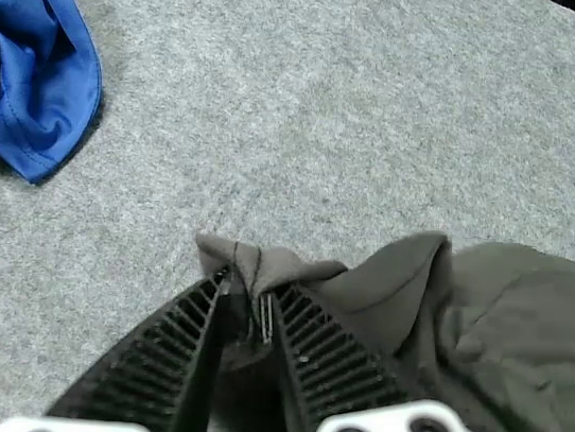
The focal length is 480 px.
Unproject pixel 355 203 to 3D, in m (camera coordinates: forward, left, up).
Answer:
(0.307, -0.043, 0.008)

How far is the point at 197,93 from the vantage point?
32.2cm

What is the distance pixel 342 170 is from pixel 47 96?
19.4cm

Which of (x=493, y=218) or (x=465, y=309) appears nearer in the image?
(x=465, y=309)

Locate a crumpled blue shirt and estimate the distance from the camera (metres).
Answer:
[18,66], 0.279 metres

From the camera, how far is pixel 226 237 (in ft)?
0.940

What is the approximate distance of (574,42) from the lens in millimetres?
391

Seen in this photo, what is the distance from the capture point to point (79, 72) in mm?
303

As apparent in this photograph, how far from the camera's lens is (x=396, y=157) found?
12.81 inches

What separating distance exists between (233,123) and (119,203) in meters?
0.090

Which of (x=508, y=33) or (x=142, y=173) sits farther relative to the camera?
(x=508, y=33)

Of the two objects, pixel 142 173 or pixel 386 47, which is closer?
pixel 142 173

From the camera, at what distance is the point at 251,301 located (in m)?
0.129

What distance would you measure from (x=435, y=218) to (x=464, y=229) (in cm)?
1.9

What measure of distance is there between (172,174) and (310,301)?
0.200 metres

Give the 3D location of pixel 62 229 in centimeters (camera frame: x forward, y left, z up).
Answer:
(27.4, 13.0, -0.8)

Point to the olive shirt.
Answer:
[410,299]

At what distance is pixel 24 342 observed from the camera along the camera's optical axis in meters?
0.250

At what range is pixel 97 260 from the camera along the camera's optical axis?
27.1 centimetres
